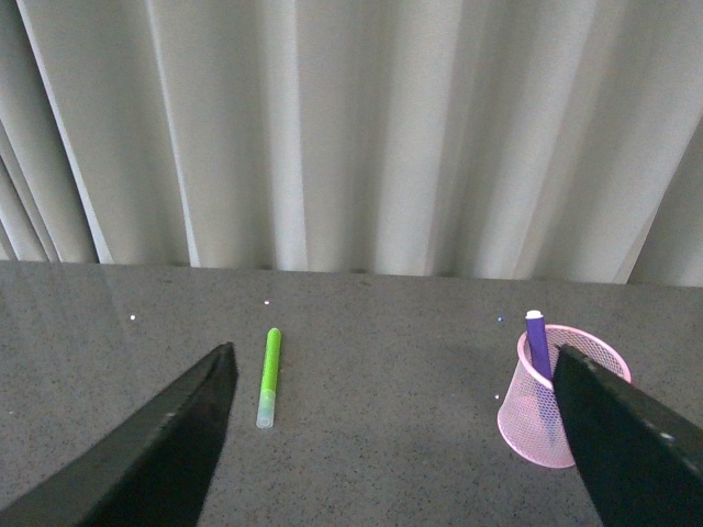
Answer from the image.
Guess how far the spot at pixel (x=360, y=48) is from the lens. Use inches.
20.0
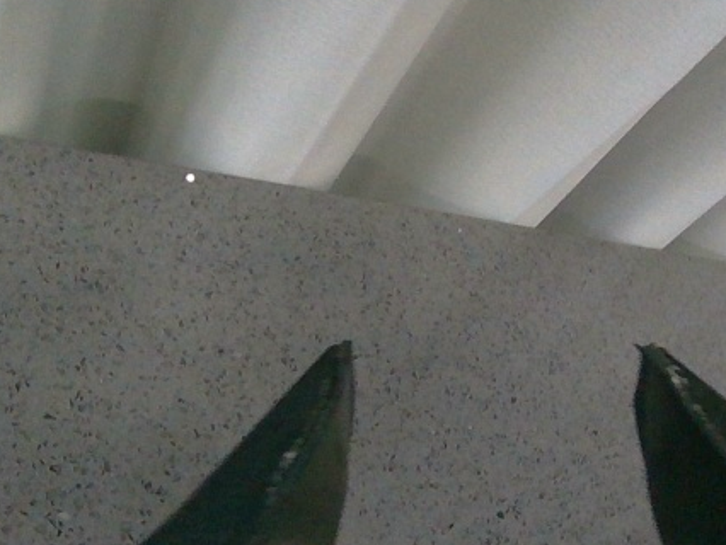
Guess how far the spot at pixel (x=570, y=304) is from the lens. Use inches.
16.4
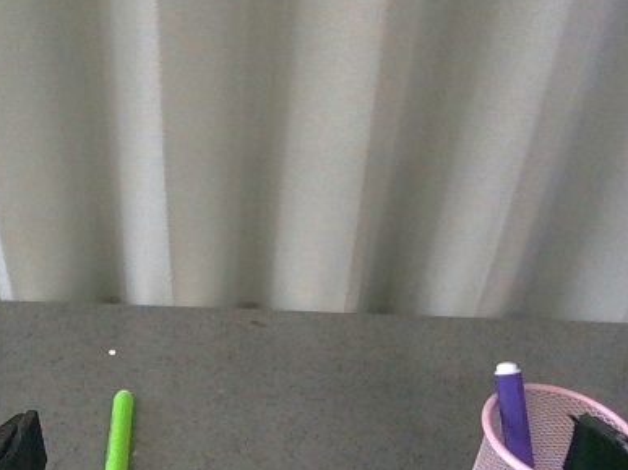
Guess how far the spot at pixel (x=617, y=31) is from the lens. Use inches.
23.9
